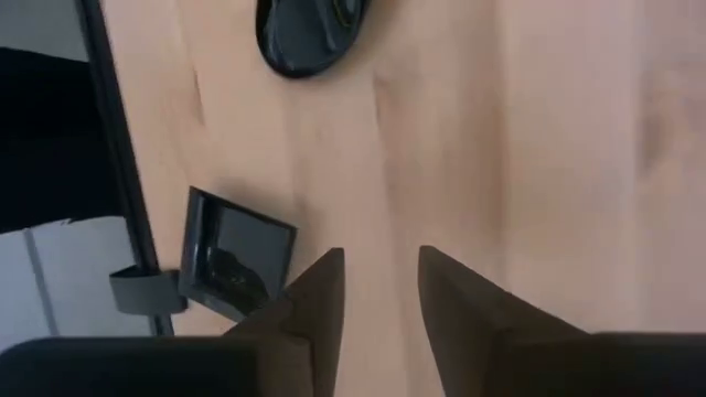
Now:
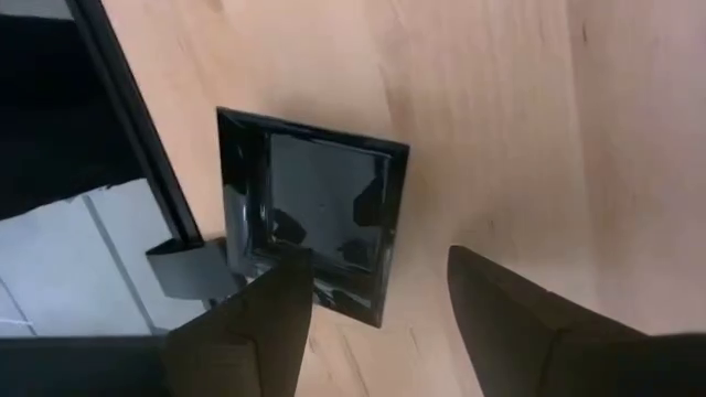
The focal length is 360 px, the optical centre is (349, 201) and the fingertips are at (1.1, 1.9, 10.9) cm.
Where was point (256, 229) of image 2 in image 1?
[202, 266]
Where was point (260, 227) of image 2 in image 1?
[205, 265]
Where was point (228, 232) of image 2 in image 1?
[182, 266]
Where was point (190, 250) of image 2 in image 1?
[149, 277]
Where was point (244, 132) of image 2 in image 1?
[204, 202]
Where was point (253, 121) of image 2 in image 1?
[212, 198]
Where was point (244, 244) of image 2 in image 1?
[192, 275]
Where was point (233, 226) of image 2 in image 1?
[186, 262]
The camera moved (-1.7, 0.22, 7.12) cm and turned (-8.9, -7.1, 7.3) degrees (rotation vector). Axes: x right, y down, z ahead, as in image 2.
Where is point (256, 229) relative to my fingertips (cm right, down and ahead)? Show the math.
In image 1: (202, 266)
Lens distortion: small
With the camera's turn undone = (202, 266) rotated by (8.9, 7.1, -7.3) degrees = (259, 222)
Disparity in y = 222 - 229 = -7 px, too small to triangulate
Estimated depth ≈ 11.7 cm
Right of the camera = (x - centre x) × depth / focal length = (256 - 349) × 11.7 / 360 = -3.0 cm
Down from the camera = (y - centre y) × depth / focal length = (229 - 201) × 11.7 / 360 = 0.9 cm
Offset = (right, down, depth) - fingertips = (-3.0, 0.9, 11.7) - (1.1, 1.9, 10.9) = (-4.1, -1.0, 0.8) cm
Between the fingers? maybe
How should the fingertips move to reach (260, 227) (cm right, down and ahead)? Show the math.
In image 1: (205, 265)
Lens distortion: small
With the camera's turn undone = (205, 265) rotated by (8.9, 7.1, -7.3) degrees = (262, 221)
Disparity in y = 221 - 227 = -6 px, too small to triangulate
Estimated depth ≈ 11.6 cm
Right of the camera = (x - centre x) × depth / focal length = (260 - 349) × 11.6 / 360 = -2.9 cm
Down from the camera = (y - centre y) × depth / focal length = (227 - 201) × 11.6 / 360 = 0.8 cm
Offset = (right, down, depth) - fingertips = (-2.9, 0.8, 11.6) - (1.1, 1.9, 10.9) = (-4.0, -1.1, 0.7) cm
Between the fingers? maybe
